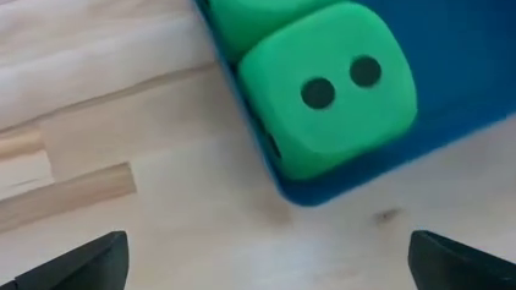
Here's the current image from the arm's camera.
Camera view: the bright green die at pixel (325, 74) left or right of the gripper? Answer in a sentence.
Horizontally, the bright green die at pixel (325, 74) is offset from the gripper to the right.
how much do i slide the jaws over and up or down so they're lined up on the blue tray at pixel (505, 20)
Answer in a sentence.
The in-plane displacement between the gripper axis and the blue tray at pixel (505, 20) amounts to 19.0 cm right and 6.5 cm up.
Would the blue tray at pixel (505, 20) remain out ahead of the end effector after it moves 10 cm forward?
yes
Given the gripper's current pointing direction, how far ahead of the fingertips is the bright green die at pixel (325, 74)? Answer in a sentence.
Along the tool axis, the bright green die at pixel (325, 74) sits beyond the tool tip by 11.3 cm.
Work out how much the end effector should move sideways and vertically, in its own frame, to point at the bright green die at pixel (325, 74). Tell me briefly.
Move the gripper 3.6 cm right and 3.5 cm up.
